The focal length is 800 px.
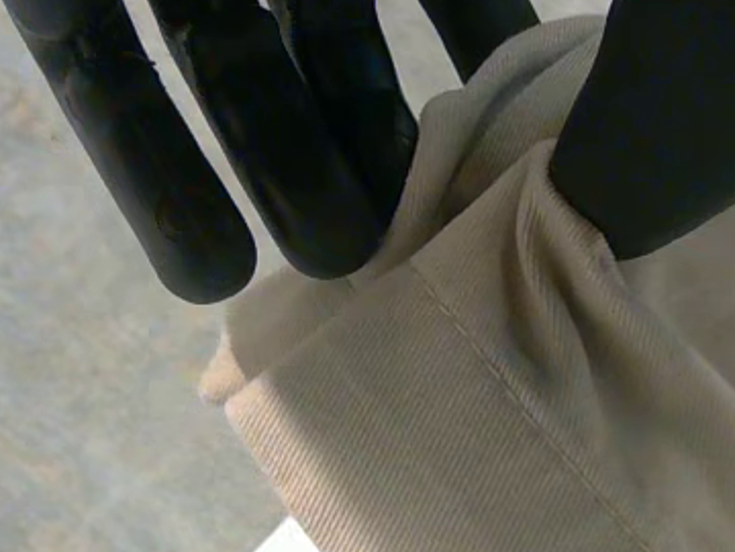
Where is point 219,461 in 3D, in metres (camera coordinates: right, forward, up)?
(-0.134, 0.736, -0.169)

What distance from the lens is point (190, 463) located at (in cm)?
73.1

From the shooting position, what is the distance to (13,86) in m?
0.663

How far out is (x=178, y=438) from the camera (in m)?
0.726

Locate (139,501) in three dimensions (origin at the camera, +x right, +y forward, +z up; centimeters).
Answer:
(-20.4, 72.8, -20.3)

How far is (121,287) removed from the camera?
700 mm

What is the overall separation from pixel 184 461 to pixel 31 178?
0.276 m

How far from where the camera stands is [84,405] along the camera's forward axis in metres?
0.707

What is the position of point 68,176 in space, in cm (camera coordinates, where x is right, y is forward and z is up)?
(-24.8, 68.0, 8.2)

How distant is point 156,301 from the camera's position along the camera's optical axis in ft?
2.317

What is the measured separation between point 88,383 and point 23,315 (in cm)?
7.8

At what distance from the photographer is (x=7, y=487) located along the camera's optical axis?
0.705 meters

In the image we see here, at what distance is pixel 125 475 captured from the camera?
72.3 cm

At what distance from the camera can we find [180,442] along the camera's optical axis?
727 millimetres
